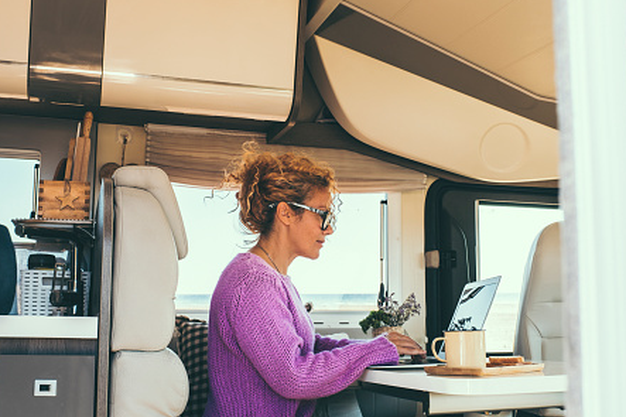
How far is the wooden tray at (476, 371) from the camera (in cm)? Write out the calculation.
Opposite edges: (425, 371), (543, 368)
True size ~ 26.5 cm
Apparent size = sqrt((543 - 425)**2 + (371 - 368)**2) = 118 px
Focal length ~ 710 px
Depth = focal length * true size / apparent size = 710 * 26.5 / 118 = 159.4 cm
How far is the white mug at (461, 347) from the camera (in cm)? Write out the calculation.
Opposite edges: (431, 349), (486, 349)
True size ~ 12.1 cm
Apparent size = 486 - 431 = 55 px
Depth = focal length * true size / apparent size = 710 * 12.1 / 55 = 156.2 cm
